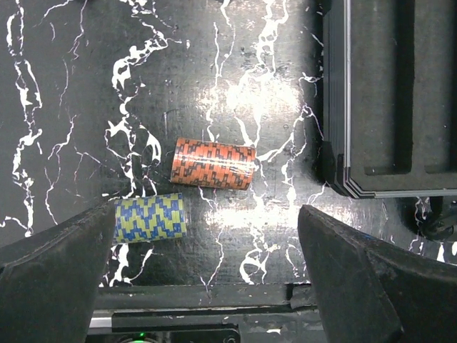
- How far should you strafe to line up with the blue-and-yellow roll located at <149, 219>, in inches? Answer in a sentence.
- The left/right gap between the gripper fingers and the blue-and-yellow roll located at <149, 219> measures 1.9 in left.
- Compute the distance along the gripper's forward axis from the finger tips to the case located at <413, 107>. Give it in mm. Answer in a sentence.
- The fingertips would draw level with the case located at <413, 107> after a forward move of 118 mm.
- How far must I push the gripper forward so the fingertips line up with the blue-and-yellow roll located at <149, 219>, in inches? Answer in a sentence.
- The remaining forward travel before the fingers are even with the blue-and-yellow roll located at <149, 219> is 2.1 in.
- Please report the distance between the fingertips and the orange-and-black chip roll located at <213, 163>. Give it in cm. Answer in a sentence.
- From the fingertips, the distance to the orange-and-black chip roll located at <213, 163> comes to 11.0 cm.
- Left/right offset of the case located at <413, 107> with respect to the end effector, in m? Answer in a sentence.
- With respect to the gripper tips, the lateral displacement of the case located at <413, 107> is 0.167 m right.
